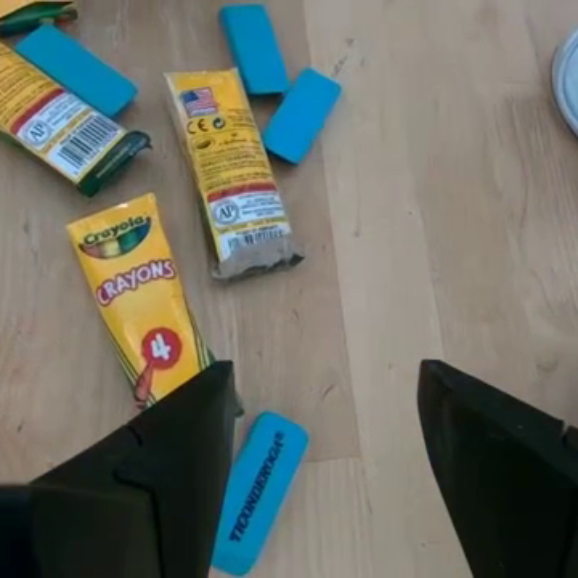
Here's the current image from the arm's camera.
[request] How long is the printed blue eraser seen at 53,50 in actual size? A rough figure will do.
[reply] 5 centimeters
